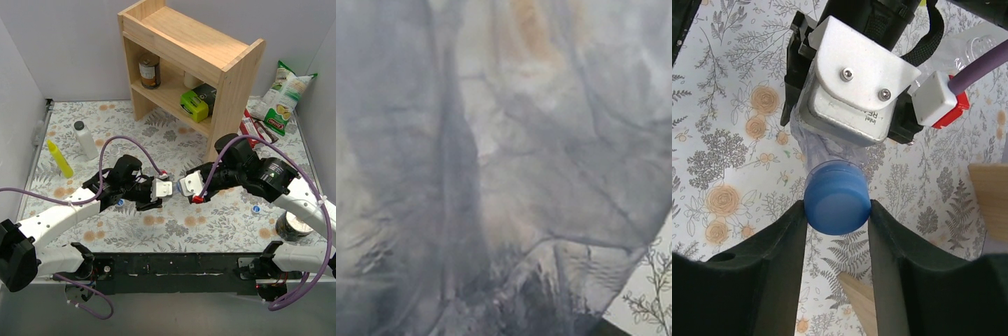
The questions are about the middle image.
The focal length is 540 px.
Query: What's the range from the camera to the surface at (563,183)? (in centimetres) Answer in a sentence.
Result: Measured from the camera, the surface at (563,183) is 25.1 centimetres away.
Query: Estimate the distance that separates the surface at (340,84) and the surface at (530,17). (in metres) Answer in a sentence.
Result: A string stretched from the surface at (340,84) to the surface at (530,17) would measure 0.096 metres.
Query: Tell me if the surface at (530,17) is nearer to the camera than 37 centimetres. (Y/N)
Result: Y
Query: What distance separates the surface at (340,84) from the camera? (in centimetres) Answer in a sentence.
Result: In camera coordinates, the surface at (340,84) has a depth of 25.9 centimetres.
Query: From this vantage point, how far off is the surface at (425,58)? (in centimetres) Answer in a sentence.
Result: The surface at (425,58) lies at roughly 25.6 centimetres from the camera.
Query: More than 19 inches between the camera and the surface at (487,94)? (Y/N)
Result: N
